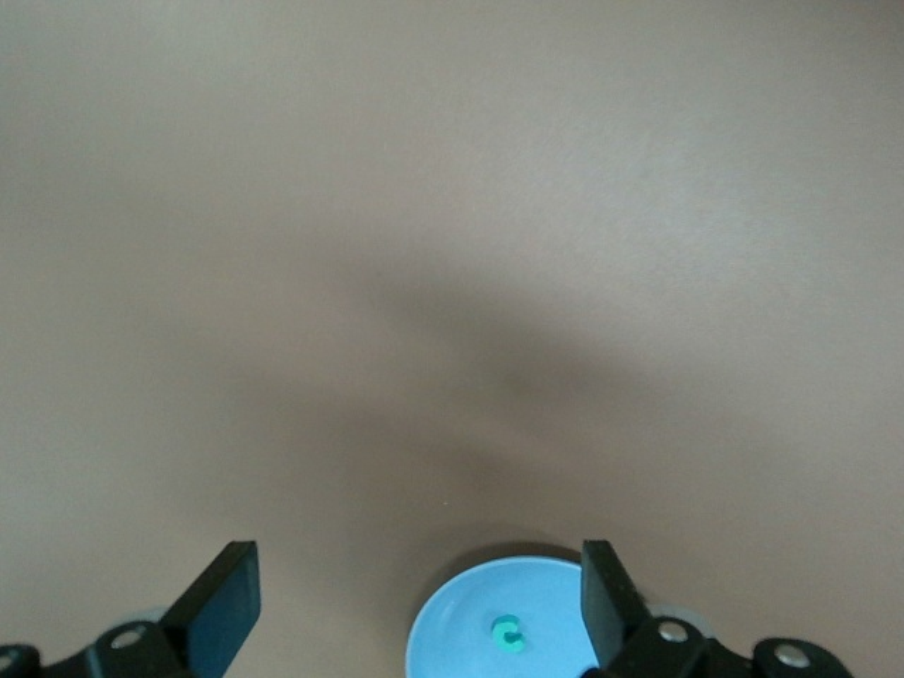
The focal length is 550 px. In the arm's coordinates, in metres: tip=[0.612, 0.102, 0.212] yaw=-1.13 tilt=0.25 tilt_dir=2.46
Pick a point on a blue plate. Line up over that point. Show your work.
Blue plate: pixel (503, 620)
Going straight down, the gripper lands at: (514, 374)
Offset right in the image: about -0.004 m
Offset up in the image: about -0.183 m
Image right, in the arm's axes = (cos(yaw), sin(yaw)) = (cos(-1.13), sin(-1.13)) = (0.427, -0.904)
Image up, in the arm's axes = (-sin(yaw), cos(yaw)) = (0.904, 0.427)
Move = offset right * image right + offset up * image up = -0.004 * (0.427, -0.904) + (-0.183) * (0.904, 0.427) = (-0.167, -0.075) m
Target = tip + move = (0.612, 0.102) + (-0.167, -0.075) = (0.445, 0.027) m
Length of the move = sqrt((-0.167)^2 + (-0.075)^2) = 0.183 m
Lined up to begin with (within 0.02 m)? 0.183 >= 0.02, so no
